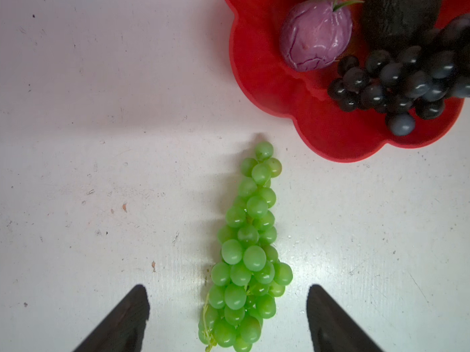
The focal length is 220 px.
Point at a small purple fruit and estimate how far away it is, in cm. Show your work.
Pixel: (317, 26)
Edges: (281, 29), (349, 38)
Span in the image = sqrt((349 - 281)^2 + (38 - 29)^2) = 69 px
Actual span: about 5.7 cm
Distance = focal length * actual span / span in the image = 220 * 5.7 / 69 = 18.2 cm
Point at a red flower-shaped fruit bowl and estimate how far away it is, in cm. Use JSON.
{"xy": [343, 136], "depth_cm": 20.6}
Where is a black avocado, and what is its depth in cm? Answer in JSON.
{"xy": [401, 7], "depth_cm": 18.9}
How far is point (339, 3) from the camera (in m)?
0.18
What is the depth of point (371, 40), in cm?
21.2
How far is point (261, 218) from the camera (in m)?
0.20
